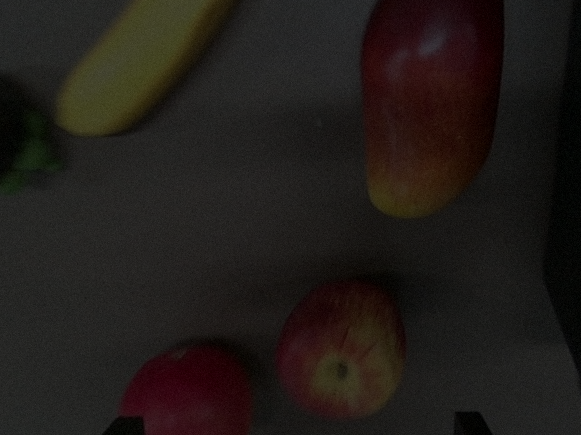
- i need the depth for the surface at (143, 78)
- The distance from the camera to the surface at (143, 78) is 25.6 cm.
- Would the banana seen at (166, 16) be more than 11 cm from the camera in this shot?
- Yes.
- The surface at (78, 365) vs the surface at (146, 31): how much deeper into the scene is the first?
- From the viewpoint, the surface at (78, 365) is farther than the surface at (146, 31) by approximately 12.4 cm.
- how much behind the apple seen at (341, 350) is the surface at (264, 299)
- Along the optical axis, the surface at (264, 299) is offset behind the apple seen at (341, 350) by 6.8 cm.
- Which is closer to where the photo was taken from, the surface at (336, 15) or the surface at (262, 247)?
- Of the surface at (336, 15) and the surface at (262, 247), the lower depth value goes to the surface at (336, 15).
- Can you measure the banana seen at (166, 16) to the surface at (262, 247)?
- distance from the banana seen at (166, 16) to the surface at (262, 247) is roughly 13.6 cm
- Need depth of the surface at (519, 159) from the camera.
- From the viewpoint of this photo, the surface at (519, 159) is 27.2 cm away.
